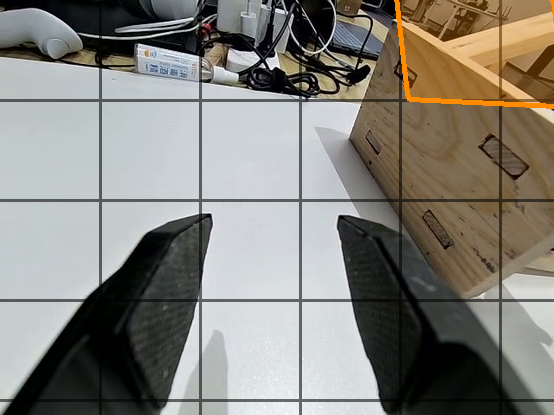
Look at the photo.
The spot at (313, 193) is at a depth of 277 mm.
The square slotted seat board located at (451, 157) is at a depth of 218 mm.
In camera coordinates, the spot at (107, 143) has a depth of 255 mm.
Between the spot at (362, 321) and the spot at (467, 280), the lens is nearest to the spot at (362, 321).
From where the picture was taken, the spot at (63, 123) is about 260 mm away.
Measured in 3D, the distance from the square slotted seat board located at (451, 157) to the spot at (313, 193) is 123 mm.
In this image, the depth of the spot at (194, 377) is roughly 143 mm.
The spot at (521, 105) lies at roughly 166 mm from the camera.
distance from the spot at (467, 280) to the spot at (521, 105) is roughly 130 mm
